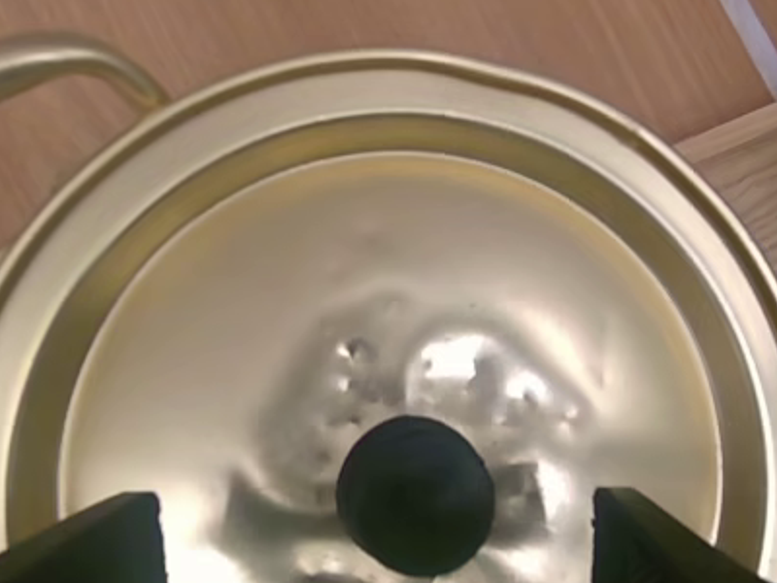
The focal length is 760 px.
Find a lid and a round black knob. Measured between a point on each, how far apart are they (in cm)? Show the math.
Lid: pixel (338, 243), depth ≈ 15.2 cm
Round black knob: pixel (416, 498), depth ≈ 13.6 cm
Difference across the image ≈ 5.0 cm
Depth difference = 15.2 - 13.6 = 1.6 cm
Straight-line distance = sqrt(difference across the image^2 + depth difference^2) = sqrt(5.0^2 + 1.6^2) = 5.2 cm
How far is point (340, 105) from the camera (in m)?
0.15
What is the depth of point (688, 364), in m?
0.16
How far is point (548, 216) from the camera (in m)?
0.16
